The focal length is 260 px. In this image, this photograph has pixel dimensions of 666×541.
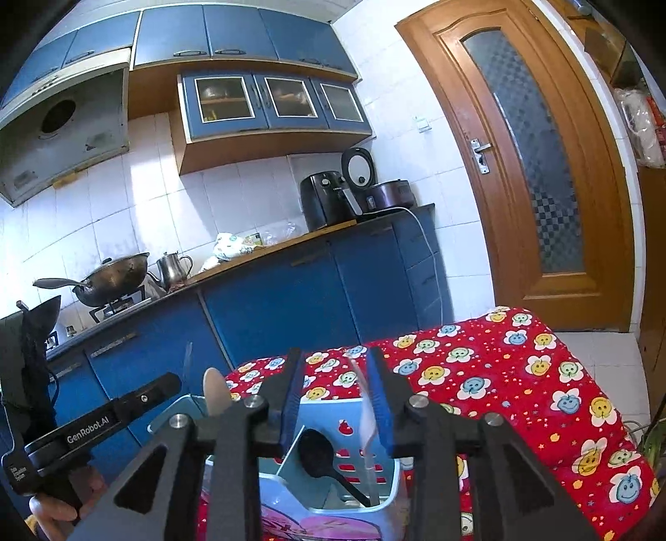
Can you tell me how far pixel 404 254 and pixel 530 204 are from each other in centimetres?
69.5

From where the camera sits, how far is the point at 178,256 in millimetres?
993

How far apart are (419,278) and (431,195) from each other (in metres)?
0.492

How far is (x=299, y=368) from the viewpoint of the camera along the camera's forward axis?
10.4 cm

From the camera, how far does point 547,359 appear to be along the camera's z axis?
0.215 metres

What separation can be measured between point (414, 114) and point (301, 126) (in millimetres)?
646

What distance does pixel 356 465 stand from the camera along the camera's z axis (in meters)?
0.161

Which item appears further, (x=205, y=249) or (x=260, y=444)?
(x=205, y=249)

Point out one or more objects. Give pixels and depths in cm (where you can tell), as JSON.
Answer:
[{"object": "kettle", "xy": [172, 264], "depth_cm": 89.8}, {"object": "black spoon", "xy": [318, 453], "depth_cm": 14.6}, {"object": "wooden spoon", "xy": [214, 391], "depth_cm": 15.9}, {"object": "blue caddy", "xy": [333, 490]}, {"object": "clear plastic utensil", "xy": [366, 416]}, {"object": "wooden door", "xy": [537, 166], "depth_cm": 78.7}]

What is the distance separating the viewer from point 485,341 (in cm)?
31.1

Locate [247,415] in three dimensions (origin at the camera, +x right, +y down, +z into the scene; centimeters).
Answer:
(-2.7, 3.9, 6.9)

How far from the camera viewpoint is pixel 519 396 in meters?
0.191

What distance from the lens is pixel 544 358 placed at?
22.0 cm

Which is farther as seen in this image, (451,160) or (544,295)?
(451,160)

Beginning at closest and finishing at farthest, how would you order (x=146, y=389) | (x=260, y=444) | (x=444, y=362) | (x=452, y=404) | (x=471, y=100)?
(x=260, y=444) < (x=146, y=389) < (x=452, y=404) < (x=444, y=362) < (x=471, y=100)

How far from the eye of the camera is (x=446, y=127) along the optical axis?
1054 millimetres

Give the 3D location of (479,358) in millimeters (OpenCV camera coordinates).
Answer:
(188, 90, 282)

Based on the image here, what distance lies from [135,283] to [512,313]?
1020 mm
